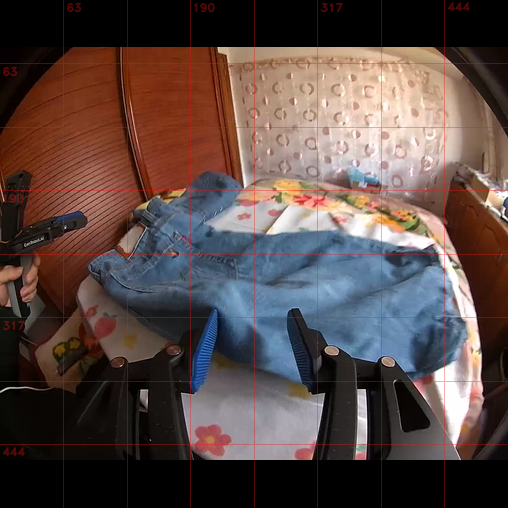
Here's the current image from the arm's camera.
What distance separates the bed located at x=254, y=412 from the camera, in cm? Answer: 13.4 centimeters
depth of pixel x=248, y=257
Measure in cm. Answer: 26.9 centimeters
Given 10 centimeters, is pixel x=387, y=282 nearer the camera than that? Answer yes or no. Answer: no
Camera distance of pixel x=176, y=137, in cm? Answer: 83.2 centimeters
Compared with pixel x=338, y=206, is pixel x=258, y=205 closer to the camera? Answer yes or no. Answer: yes
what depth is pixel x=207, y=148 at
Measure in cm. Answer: 105.6 centimeters
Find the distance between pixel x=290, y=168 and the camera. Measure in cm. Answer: 193.1 centimeters
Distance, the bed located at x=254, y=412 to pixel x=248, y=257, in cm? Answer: 19.2 centimeters
